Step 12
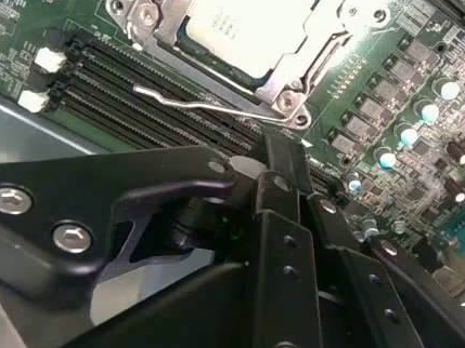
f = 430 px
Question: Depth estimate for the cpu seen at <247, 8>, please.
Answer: 6.8 inches

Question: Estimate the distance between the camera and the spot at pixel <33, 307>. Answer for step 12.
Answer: 2.7 inches

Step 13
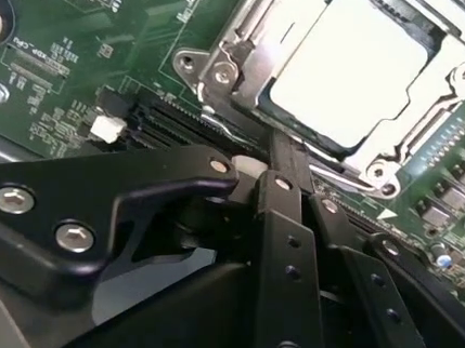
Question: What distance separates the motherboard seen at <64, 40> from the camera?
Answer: 5.9 inches

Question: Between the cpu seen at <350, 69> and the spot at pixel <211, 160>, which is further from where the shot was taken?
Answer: The cpu seen at <350, 69>

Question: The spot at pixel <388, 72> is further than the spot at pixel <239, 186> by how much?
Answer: 1.0 inches

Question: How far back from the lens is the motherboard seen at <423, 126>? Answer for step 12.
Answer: 8.1 inches

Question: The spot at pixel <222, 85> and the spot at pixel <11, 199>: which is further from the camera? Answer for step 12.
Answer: The spot at pixel <222, 85>

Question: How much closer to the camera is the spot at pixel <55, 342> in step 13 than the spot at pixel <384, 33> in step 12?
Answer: 4.7 inches

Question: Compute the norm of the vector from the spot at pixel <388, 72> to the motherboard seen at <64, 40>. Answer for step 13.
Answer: 4.4 inches

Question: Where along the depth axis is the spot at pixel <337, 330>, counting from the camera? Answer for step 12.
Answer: 3.3 inches

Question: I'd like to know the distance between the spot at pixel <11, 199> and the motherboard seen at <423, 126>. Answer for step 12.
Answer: 7.4 inches

